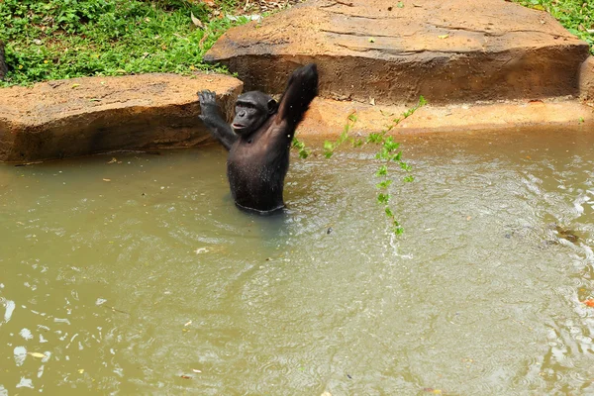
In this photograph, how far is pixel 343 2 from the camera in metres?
9.69

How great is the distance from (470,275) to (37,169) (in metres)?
4.57

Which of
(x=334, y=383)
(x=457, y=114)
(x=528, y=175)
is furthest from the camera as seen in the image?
(x=457, y=114)

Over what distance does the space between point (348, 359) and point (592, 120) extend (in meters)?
6.14

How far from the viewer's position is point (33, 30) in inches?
364

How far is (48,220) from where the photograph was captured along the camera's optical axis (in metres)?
5.90

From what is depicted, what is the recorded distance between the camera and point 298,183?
271 inches

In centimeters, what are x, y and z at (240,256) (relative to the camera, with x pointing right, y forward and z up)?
(-45, 530, -47)

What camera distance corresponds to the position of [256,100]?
6.10 metres

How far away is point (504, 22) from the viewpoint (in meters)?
9.28

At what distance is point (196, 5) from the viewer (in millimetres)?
10461

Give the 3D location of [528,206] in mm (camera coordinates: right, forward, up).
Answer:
(2146, 6211, -78)

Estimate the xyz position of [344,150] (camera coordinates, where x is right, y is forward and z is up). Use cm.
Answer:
(54, 772, 54)

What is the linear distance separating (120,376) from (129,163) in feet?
12.1

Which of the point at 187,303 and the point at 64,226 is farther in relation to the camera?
the point at 64,226

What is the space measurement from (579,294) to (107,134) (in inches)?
199

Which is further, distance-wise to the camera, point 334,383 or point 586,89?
point 586,89

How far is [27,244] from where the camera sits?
5.44m

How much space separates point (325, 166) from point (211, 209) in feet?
5.21

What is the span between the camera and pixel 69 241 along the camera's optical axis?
5.52 meters

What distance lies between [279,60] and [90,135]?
2741 millimetres

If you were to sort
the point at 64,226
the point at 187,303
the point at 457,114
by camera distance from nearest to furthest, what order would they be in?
the point at 187,303
the point at 64,226
the point at 457,114

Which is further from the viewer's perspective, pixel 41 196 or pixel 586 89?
pixel 586 89
